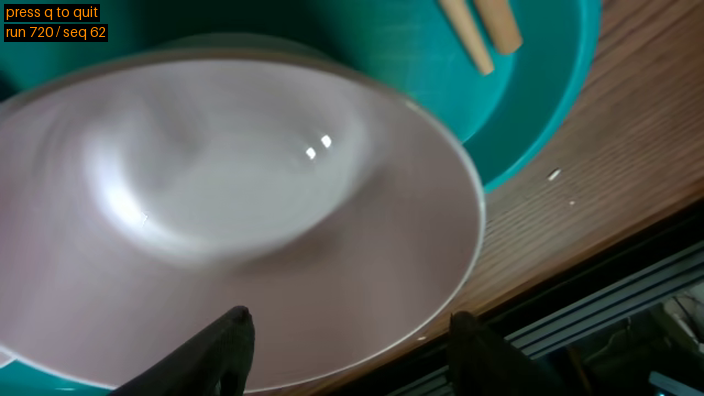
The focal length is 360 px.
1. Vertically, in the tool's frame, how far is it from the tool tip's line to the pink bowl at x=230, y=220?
Up 1.0 cm
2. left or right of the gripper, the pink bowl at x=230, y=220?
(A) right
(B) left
B
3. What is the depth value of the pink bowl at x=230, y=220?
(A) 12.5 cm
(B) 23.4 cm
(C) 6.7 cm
A
